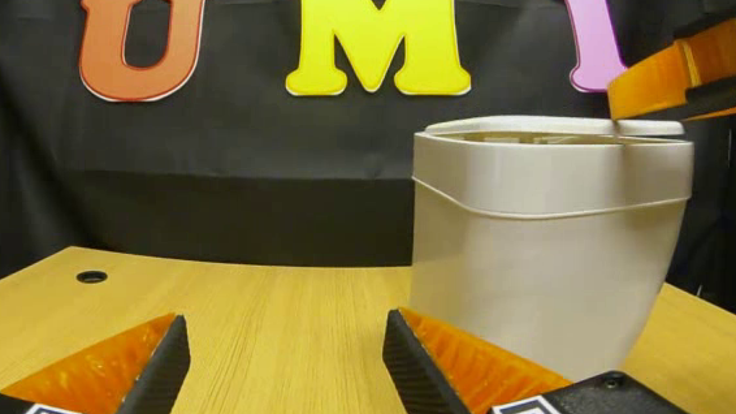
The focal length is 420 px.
Operator: Which one is closer up, point (120,130) or point (173,290)? Format: JSON
Robot: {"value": "point (173,290)"}
Operator: Report the depth value at point (531,55). Answer in metres. Format: JSON
Robot: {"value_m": 0.699}
Operator: How far is point (120,130) to point (226,37), in metres? Format: JSON
Robot: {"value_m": 0.291}
